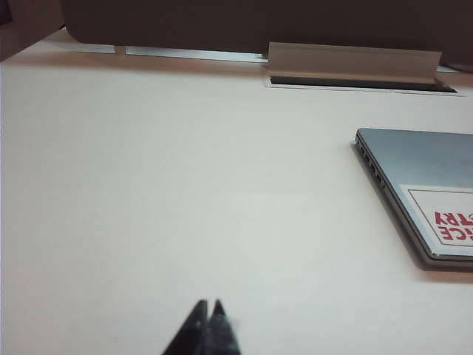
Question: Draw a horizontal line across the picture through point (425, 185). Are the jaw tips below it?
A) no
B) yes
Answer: B

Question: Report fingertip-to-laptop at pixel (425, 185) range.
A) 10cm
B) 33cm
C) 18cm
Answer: B

